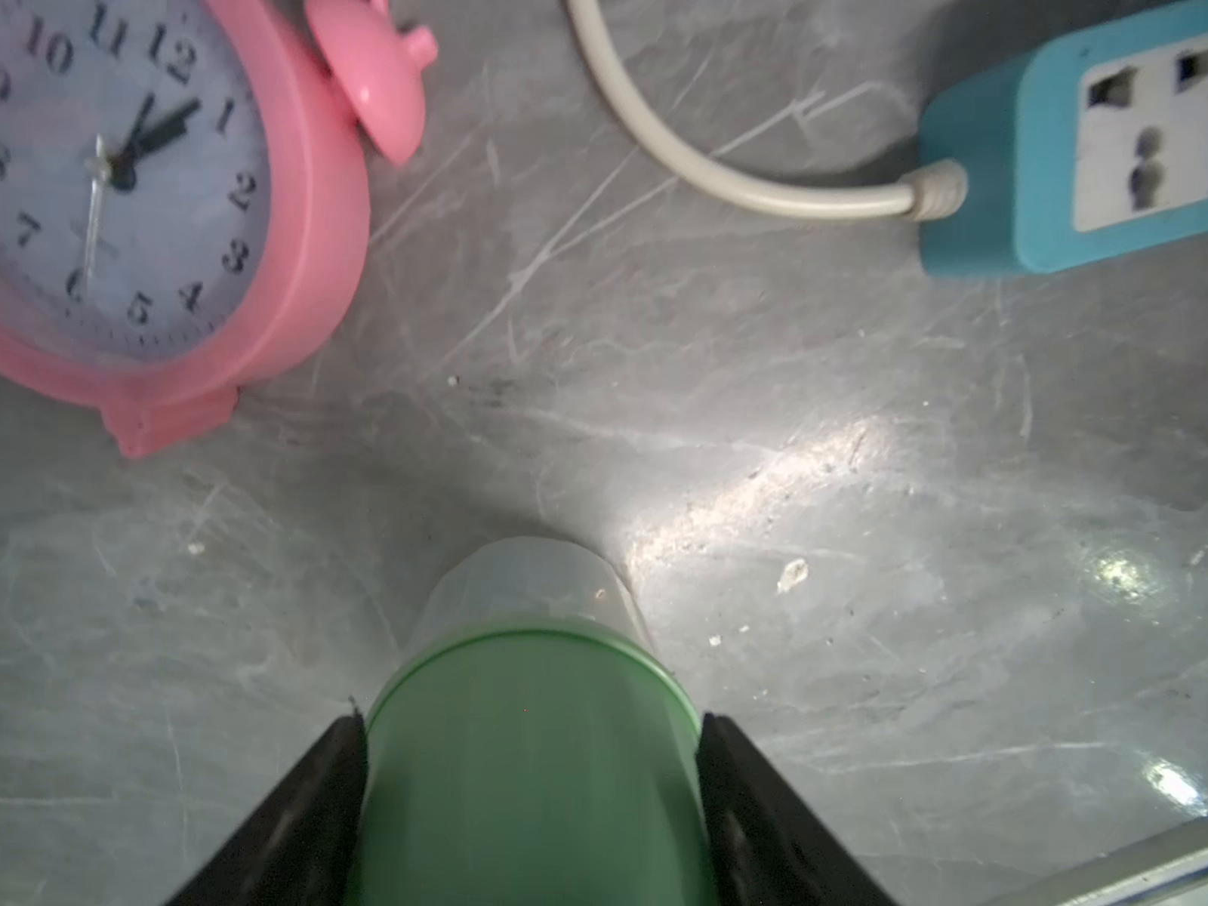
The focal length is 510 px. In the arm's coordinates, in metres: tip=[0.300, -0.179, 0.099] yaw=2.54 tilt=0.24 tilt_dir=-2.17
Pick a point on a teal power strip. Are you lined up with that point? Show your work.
Teal power strip: pixel (1121, 140)
Spot straight below the gripper: (541, 558)
Gap right in the image ≈ 0.143 m
Gap up in the image ≈ 0.113 m
Image right, in the arm's axes = (cos(yaw), sin(yaw)) = (cos(2.54), sin(2.54)) = (-0.824, 0.566)
Image up, in the arm's axes = (-sin(yaw), cos(yaw)) = (-0.566, -0.824)
Move = gap right * image right + gap up * image up = 0.143 * (-0.824, 0.566) + 0.113 * (-0.566, -0.824) = (-0.182, -0.012) m
Goal = tip + move = (0.300, -0.179) + (-0.182, -0.012) = (0.118, -0.191) m
Length of the move = sqrt((-0.182)^2 + (-0.012)^2) = 0.182 m
Lined up (within 0.02 m)? 0.182 >= 0.02, so no
